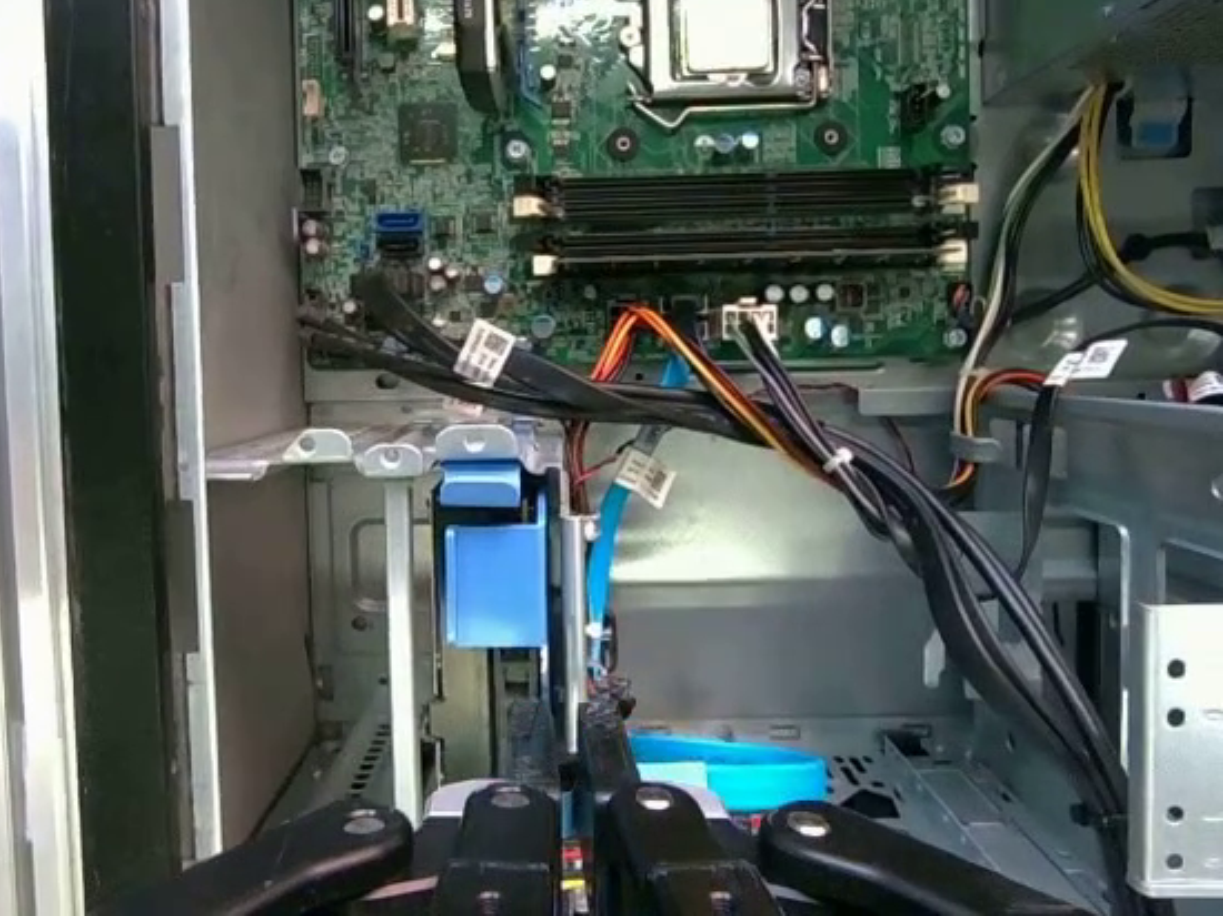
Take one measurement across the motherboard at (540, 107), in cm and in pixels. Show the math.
True size ~ 24.3 cm
Endpoints: (301, 107), (970, 107)
Apparent size = 970 - 301 = 669 px
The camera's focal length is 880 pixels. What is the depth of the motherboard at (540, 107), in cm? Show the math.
Distance from the camera = focal length * true size / apparent size = 880 * 24.3 / 669 = 32.0 cm
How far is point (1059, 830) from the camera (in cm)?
26.9
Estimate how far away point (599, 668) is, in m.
0.26
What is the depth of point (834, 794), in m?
0.30
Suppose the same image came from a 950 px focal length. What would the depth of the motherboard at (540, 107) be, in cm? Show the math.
Distance from the camera = focal length * true size / apparent size = 950 * 24.3 / 669 = 34.5 cm
